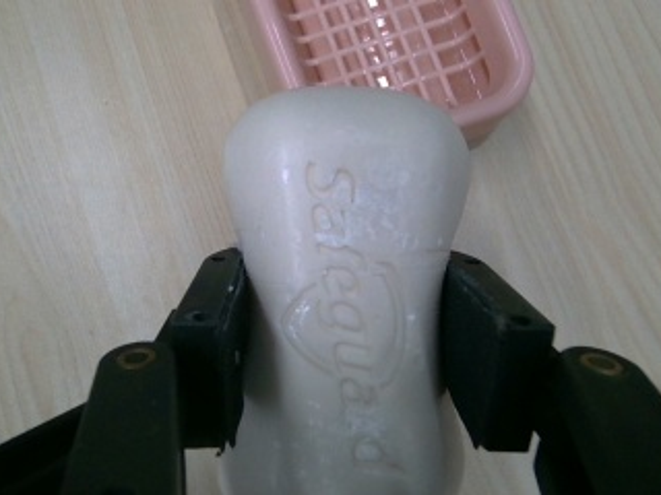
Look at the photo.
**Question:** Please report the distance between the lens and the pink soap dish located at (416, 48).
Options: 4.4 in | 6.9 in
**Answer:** 6.9 in

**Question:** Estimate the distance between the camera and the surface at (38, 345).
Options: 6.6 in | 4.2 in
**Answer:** 6.6 in

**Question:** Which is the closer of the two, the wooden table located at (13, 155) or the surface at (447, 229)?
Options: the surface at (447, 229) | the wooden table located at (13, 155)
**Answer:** the surface at (447, 229)

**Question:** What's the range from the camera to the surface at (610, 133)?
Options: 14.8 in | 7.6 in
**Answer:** 7.6 in

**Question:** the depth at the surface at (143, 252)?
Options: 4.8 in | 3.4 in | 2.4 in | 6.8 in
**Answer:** 6.8 in

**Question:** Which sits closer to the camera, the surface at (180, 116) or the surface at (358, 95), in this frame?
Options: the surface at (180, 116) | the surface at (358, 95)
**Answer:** the surface at (358, 95)

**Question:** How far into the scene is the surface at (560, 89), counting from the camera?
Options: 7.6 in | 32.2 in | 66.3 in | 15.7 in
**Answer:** 7.6 in

